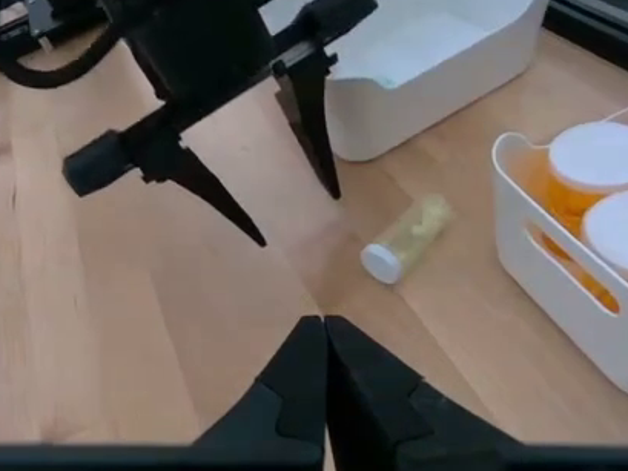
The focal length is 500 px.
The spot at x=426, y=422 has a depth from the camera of 6.2 cm.
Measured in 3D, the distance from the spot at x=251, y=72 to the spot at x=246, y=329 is 15.3 cm.
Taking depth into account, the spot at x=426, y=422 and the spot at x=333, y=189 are 23.7 cm apart.
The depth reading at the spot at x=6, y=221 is 41.3 cm.
